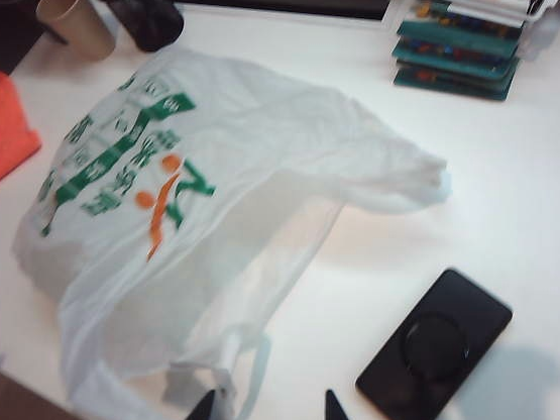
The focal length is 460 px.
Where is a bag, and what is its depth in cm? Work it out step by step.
Pixel: (192, 196)
Endpoints: (61, 329), (338, 92)
Size in pixels = sqrt((338 - 61)^2 + (329 - 92)^2) = 365 px
Physical size: about 34.2 cm
Depth = focal length * physical size / size in pixels = 460 * 34.2 / 365 = 43.1 cm
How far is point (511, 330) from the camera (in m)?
0.41
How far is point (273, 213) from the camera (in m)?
0.52
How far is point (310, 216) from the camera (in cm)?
50.6
